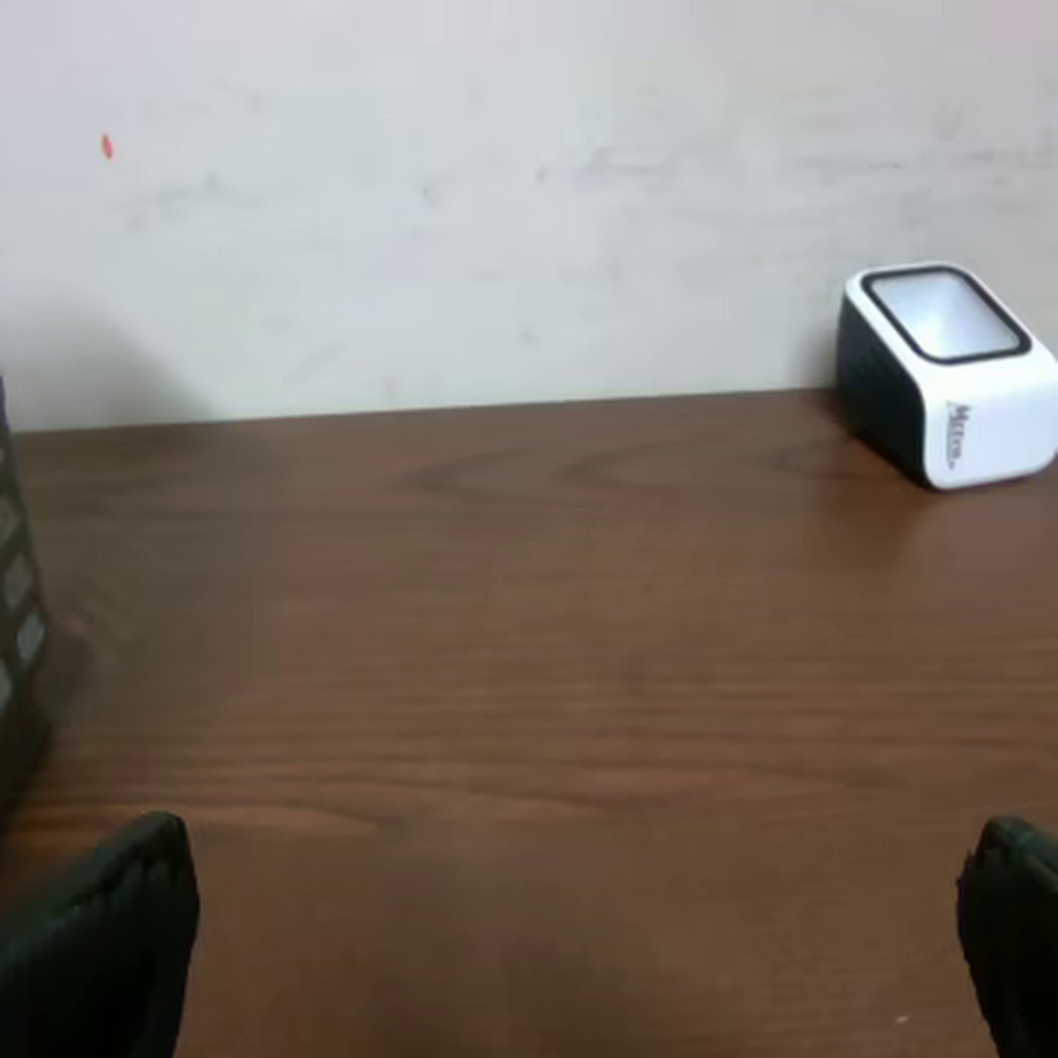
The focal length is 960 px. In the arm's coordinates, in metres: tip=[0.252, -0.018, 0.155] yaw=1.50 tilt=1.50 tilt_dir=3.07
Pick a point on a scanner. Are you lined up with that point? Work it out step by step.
Scanner: pixel (953, 374)
Spot straight below the gripper: below the picture
Gap right in the picture ~ 0.188 m
Gap up in the picture ~ 0.385 m
Picture right, in the arm's axes = (cos(yaw), sin(yaw)) = (cos(1.50), sin(1.50)) = (0.071, 0.997)
Picture up, in the arm's axes = (-sin(yaw), cos(yaw)) = (-0.997, 0.071)
Move = gap right * picture right + gap up * picture up = 0.188 * (0.071, 0.997) + 0.385 * (-0.997, 0.071) = (-0.370, 0.215) m
New position = tip + move = (0.252, -0.018) + (-0.370, 0.215) = (-0.118, 0.197) m
Distance to move = sqrt((-0.370)**2 + 0.215**2) = 0.428 m
Lined up (within 0.02 m)? 0.428 >= 0.02, so no
